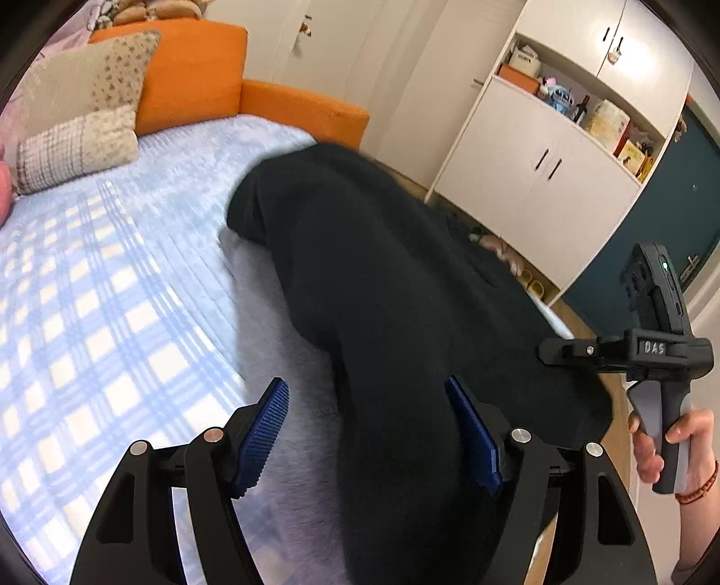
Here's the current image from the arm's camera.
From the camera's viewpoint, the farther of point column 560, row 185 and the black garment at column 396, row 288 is point column 560, row 185.
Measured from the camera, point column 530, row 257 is 131.9 centimetres away.
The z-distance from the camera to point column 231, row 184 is 35.6 centimetres.
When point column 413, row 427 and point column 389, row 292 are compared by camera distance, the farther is point column 389, row 292.
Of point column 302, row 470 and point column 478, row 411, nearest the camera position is point column 478, row 411.
